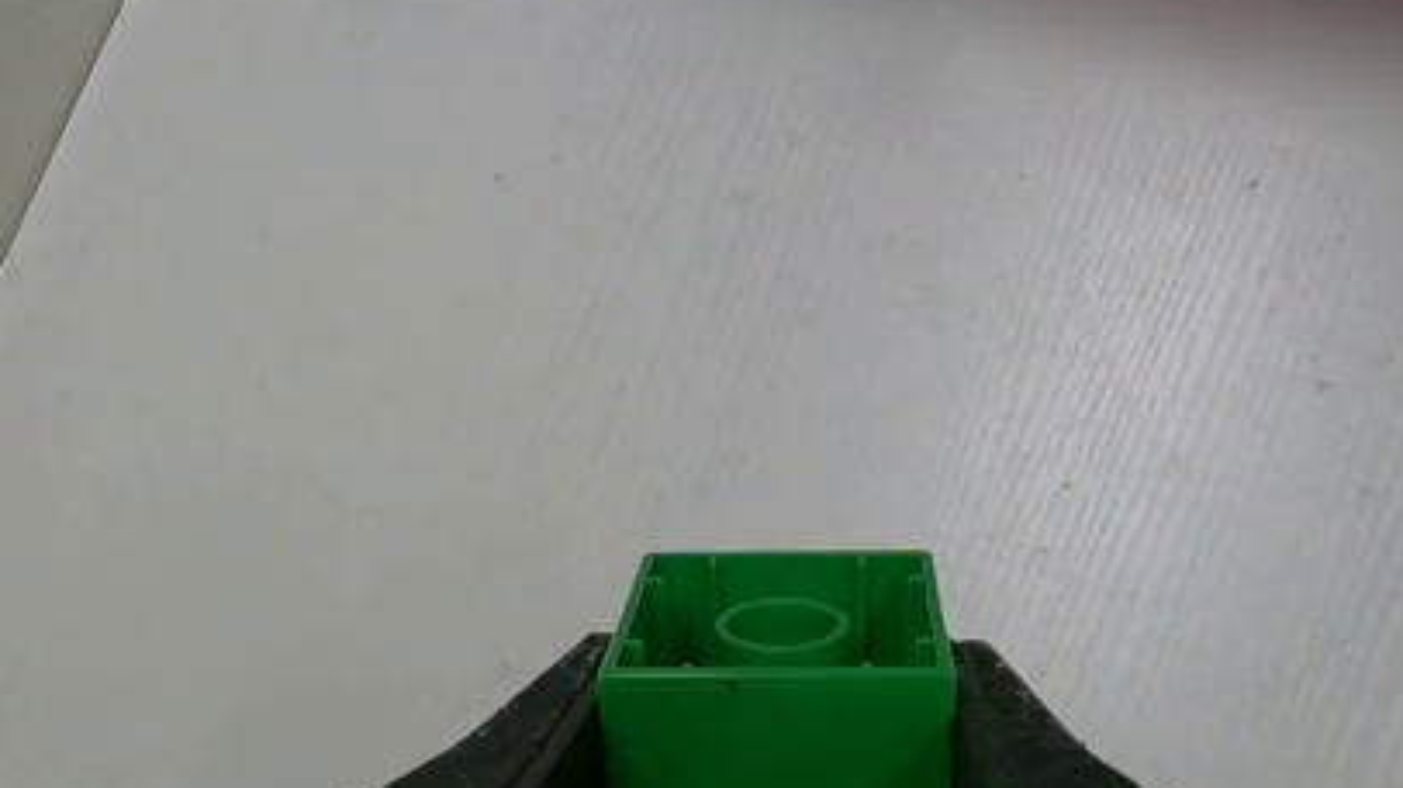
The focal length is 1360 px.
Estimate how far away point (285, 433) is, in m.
0.350
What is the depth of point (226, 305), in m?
0.363
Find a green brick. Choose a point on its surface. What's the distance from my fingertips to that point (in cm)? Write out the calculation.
Where the fingertips would meet: at (782, 668), depth ≈ 14.9 cm
Green brick: at (775, 689), depth ≈ 12.1 cm
Ahead = object depth − fingertip depth = 12.1 − 14.9 = -2.8 cm
Right of the fingertips ≈ 0.0 cm
Down from the fingertips ≈ -0.1 cm
Total distance = √(ahead² + right² + down²) = √((-2.8)² + 0.0² + (-0.1)²) = 2.8 cm
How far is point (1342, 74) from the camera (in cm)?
30.6
